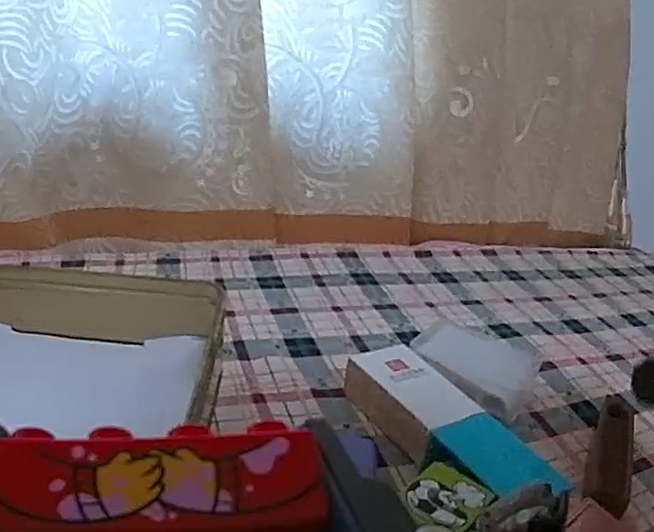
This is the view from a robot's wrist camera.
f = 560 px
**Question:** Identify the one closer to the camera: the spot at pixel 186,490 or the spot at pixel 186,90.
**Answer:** the spot at pixel 186,490

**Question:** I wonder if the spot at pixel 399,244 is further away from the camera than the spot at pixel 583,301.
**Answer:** yes

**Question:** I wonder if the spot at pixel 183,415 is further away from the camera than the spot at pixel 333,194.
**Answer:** no

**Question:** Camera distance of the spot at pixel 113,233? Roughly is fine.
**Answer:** 496 mm

